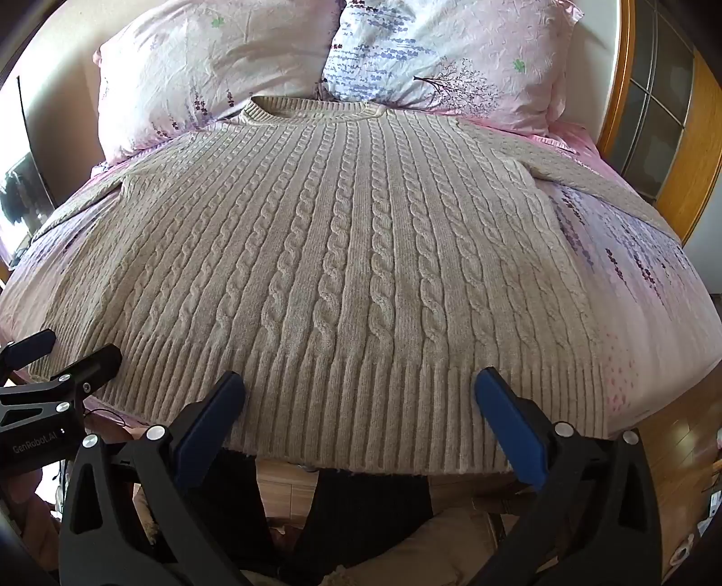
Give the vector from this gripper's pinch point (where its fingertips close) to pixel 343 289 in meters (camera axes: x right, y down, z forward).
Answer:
(-0.010, -0.038, 0.015)

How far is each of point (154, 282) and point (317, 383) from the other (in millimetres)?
131

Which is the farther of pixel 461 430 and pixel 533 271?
pixel 533 271

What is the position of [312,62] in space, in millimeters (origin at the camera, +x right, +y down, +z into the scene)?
(-80, -379, 336)

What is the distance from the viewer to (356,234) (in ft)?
0.567

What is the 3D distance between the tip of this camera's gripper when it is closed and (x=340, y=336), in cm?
2.0

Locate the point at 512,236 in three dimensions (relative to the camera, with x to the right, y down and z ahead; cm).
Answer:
(10.9, -4.0, 17.4)

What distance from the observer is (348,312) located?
5.32 inches

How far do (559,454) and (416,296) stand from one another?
10.3 centimetres

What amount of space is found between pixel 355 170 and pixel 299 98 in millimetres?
268

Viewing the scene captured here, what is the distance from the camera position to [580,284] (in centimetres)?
14.4

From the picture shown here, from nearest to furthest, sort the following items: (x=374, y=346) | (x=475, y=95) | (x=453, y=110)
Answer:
(x=374, y=346), (x=475, y=95), (x=453, y=110)

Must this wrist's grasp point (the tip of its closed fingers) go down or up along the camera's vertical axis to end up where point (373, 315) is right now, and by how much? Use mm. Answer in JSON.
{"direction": "up", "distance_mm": 26}

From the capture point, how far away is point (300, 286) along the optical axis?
0.476ft

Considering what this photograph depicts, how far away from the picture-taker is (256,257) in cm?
16.0

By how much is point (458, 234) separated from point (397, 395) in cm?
11.5

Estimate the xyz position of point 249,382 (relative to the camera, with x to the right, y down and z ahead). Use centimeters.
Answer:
(-4.9, 4.0, 11.2)

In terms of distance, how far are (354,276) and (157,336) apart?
117mm

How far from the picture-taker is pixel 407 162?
0.244 meters

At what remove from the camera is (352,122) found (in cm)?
33.4

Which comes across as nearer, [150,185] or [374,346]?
[374,346]

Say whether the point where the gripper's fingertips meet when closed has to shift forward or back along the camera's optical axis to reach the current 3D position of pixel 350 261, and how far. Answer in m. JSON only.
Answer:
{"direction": "forward", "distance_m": 0.028}

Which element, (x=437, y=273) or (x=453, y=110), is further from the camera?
(x=453, y=110)

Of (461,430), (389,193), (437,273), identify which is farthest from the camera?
(389,193)

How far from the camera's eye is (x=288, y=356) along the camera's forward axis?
12.0cm

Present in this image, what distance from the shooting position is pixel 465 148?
274mm

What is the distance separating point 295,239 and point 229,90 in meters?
0.374
